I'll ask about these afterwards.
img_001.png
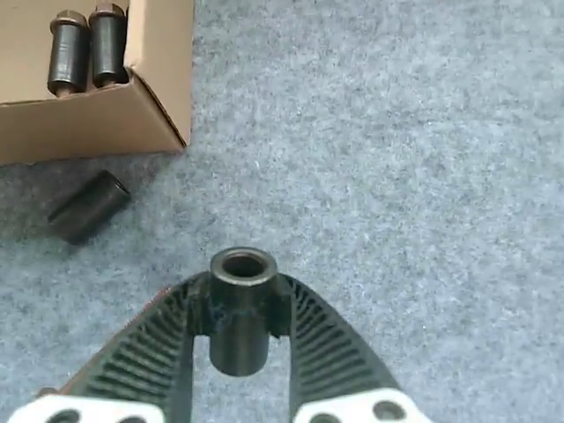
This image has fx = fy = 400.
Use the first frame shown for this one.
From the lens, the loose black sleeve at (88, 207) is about 18.0 cm away.
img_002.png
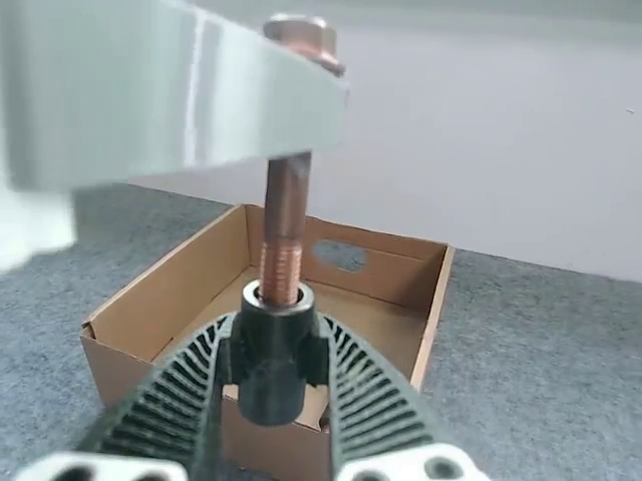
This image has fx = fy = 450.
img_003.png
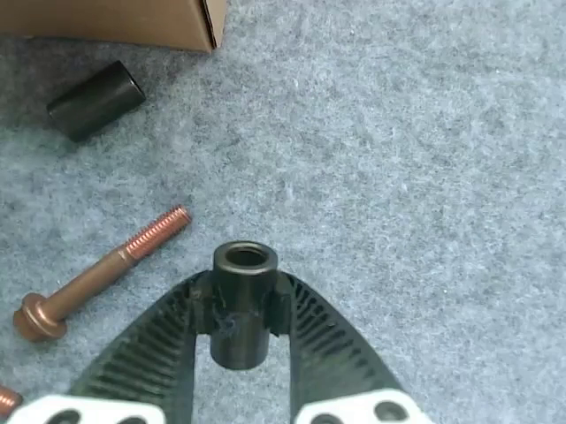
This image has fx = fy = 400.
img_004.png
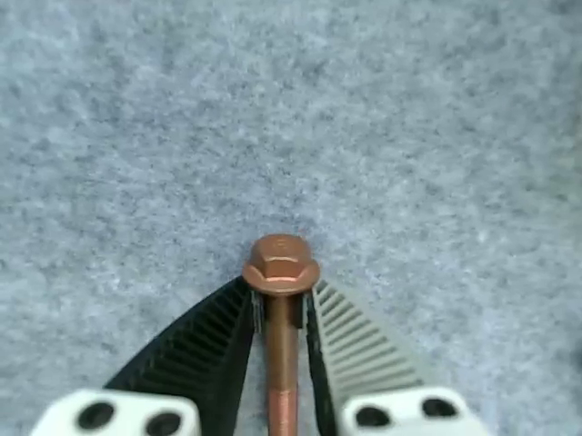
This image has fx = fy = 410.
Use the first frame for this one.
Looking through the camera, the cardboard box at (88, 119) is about 15.6 cm away.
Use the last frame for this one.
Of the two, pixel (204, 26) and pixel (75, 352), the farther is pixel (75, 352).
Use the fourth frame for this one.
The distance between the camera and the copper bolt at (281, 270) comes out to 9.9 cm.
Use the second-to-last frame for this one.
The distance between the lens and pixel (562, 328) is 15.7 cm.
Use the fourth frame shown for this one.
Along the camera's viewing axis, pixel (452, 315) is 11.6 cm out.
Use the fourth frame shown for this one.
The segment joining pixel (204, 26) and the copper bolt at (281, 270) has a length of 5.9 cm.
